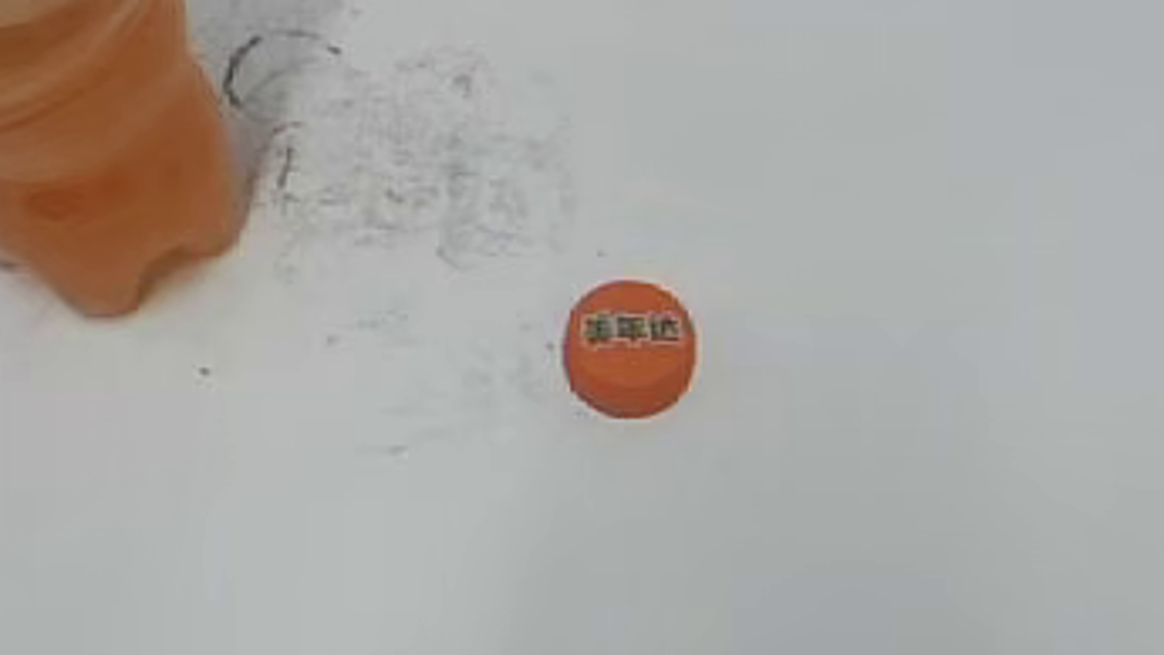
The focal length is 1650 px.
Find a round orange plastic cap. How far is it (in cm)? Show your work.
Position in the image: (632, 335)
Opposite edges: (630, 281), (630, 416)
Apparent size = 416 - 281 = 135 px
Actual size ~ 3.0 cm
Depth = focal length * actual size / apparent size = 1650 * 3.0 / 135 = 36.7 cm
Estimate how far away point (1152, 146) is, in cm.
39.6
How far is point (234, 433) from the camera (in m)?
0.358
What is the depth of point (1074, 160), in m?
0.395
